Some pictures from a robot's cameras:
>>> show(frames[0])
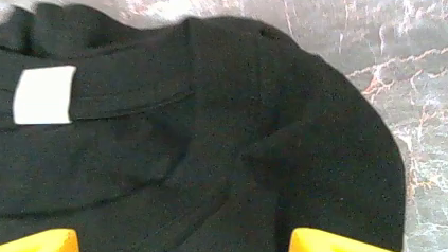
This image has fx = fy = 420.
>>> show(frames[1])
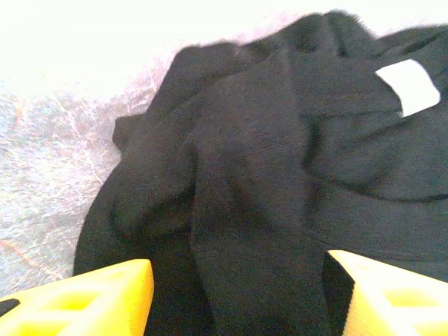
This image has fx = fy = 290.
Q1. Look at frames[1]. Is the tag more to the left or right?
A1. Right

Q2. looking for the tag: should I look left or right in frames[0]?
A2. Left

